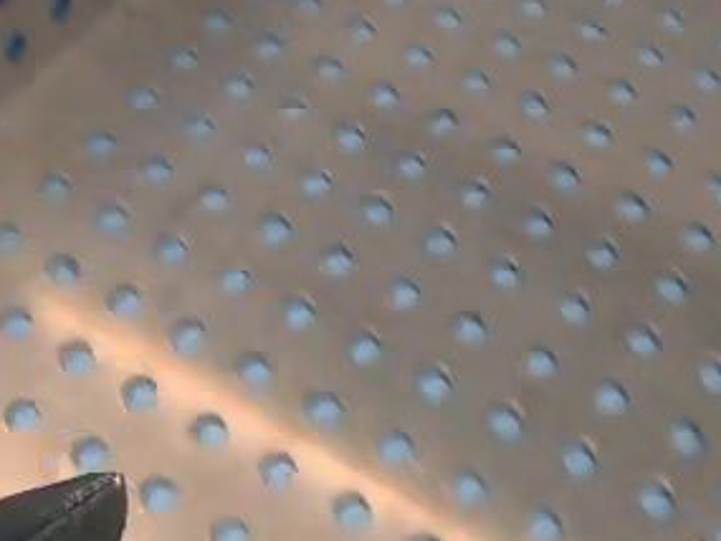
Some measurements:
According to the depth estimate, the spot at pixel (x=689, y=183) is 0.25 m from the camera.
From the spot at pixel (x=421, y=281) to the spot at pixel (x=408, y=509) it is 0.05 m.
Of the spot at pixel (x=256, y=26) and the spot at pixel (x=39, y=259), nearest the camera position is the spot at pixel (x=39, y=259).
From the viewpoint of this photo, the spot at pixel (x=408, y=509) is 0.19 m away.
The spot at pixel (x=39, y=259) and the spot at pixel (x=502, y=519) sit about 0.11 m from each other.
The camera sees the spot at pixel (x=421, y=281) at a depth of 0.22 m.
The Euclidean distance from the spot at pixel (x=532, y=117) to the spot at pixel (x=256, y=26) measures 0.07 m.
